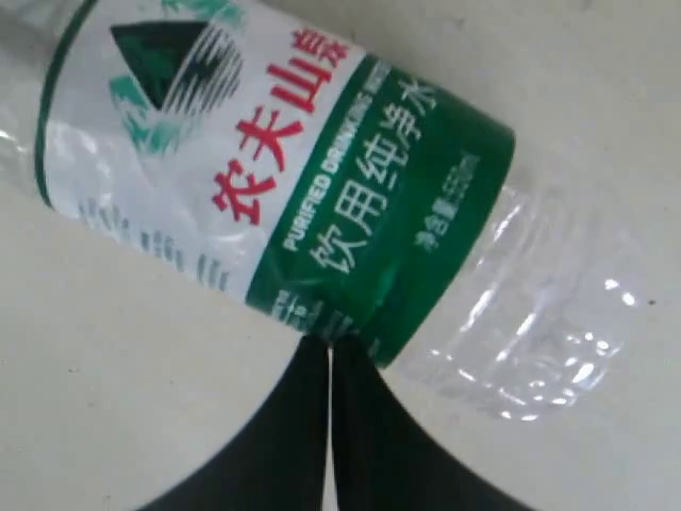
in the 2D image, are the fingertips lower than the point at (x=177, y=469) no
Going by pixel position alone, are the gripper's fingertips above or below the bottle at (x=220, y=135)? below
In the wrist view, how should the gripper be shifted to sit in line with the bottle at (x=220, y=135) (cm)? left: 2.4 and up: 5.3
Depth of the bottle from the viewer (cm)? 11.2
